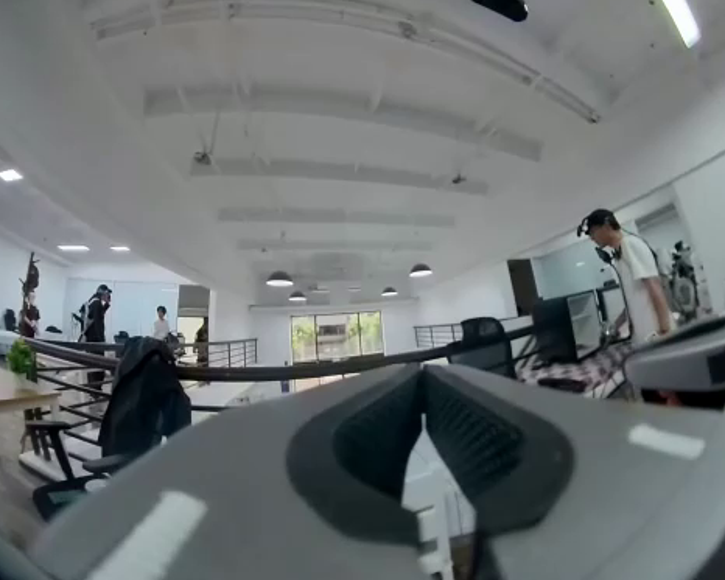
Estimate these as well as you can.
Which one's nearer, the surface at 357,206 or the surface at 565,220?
The surface at 565,220.
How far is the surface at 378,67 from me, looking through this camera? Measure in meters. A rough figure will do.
1.7 m.
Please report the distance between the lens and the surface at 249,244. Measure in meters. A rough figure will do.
5.2 m.
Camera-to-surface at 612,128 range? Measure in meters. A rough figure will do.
1.5 m.
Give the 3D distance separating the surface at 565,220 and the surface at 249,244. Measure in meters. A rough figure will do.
6.1 m.
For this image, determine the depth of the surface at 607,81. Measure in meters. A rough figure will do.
1.0 m.
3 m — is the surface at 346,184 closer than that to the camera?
No.
